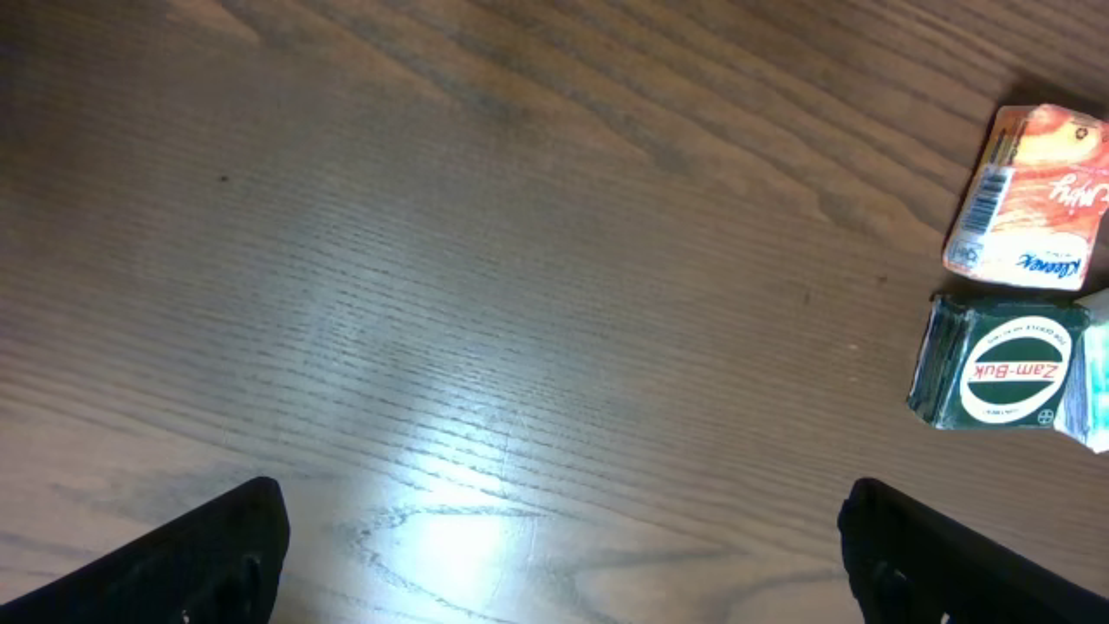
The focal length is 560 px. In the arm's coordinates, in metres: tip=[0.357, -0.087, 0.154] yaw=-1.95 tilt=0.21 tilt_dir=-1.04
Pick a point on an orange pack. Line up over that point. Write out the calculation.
Orange pack: pixel (1031, 195)
Where the gripper would land: (509, 283)
Offset right in the image: about 0.219 m
Offset up in the image: about 0.041 m
Image right, in the arm's axes = (cos(yaw), sin(yaw)) = (cos(-1.95), sin(-1.95)) = (-0.370, -0.929)
Image up, in the arm's axes = (-sin(yaw), cos(yaw)) = (0.929, -0.370)
Move = offset right * image right + offset up * image up = 0.219 * (-0.370, -0.929) + 0.041 * (0.929, -0.370) = (-0.043, -0.219) m
Goal = tip + move = (0.357, -0.087) + (-0.043, -0.219) = (0.314, -0.306) m
Length of the move = sqrt((-0.043)^2 + (-0.219)^2) = 0.223 m
Lined up before the move (within 0.02 m)? 0.223 >= 0.02, so no
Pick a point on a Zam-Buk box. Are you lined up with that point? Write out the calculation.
Zam-Buk box: pixel (1005, 366)
Where the gripper would land: (509, 283)
Offset right in the image: about 0.231 m
Offset up in the image: about -0.038 m
Image right, in the arm's axes = (cos(yaw), sin(yaw)) = (cos(-1.95), sin(-1.95)) = (-0.370, -0.929)
Image up, in the arm's axes = (-sin(yaw), cos(yaw)) = (0.929, -0.370)
Move = offset right * image right + offset up * image up = 0.231 * (-0.370, -0.929) + (-0.038) * (0.929, -0.370) = (-0.121, -0.201) m
Goal = tip + move = (0.357, -0.087) + (-0.121, -0.201) = (0.236, -0.288) m
Length of the move = sqrt((-0.121)^2 + (-0.201)^2) = 0.235 m
Lined up (within 0.02 m)? 0.235 >= 0.02, so no
